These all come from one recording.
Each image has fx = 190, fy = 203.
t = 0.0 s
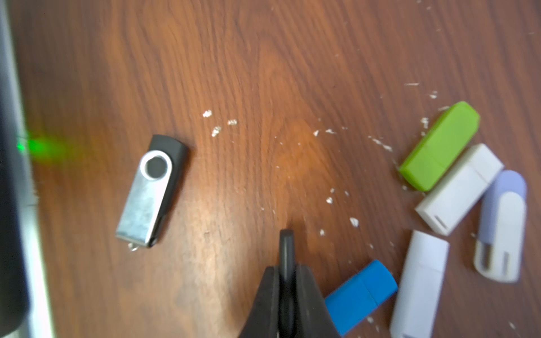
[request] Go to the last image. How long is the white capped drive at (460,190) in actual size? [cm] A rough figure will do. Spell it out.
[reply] Six centimetres.
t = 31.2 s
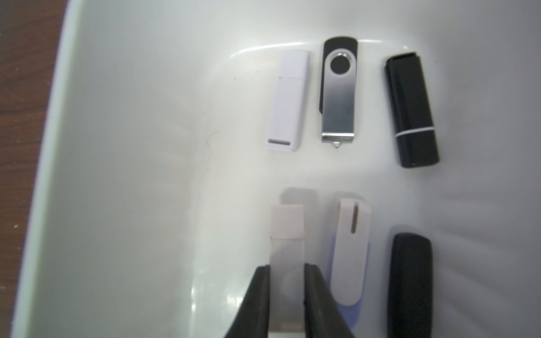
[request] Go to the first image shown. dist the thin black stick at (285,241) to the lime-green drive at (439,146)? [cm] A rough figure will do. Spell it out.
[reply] Ten centimetres.
